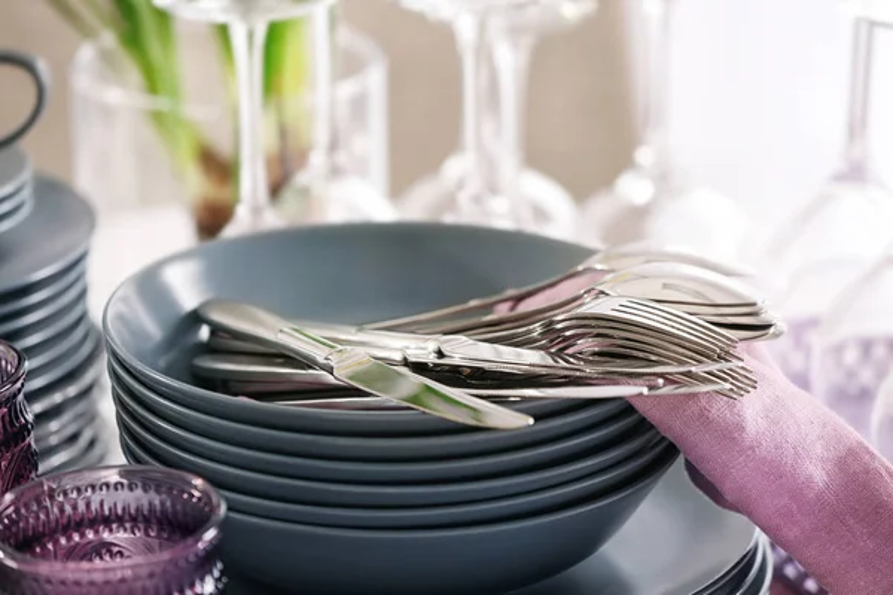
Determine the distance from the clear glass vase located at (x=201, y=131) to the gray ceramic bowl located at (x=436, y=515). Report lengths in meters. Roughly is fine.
0.55 meters.
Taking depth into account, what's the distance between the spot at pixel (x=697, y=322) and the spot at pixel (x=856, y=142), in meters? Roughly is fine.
0.32 meters.
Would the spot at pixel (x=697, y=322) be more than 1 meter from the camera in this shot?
No.
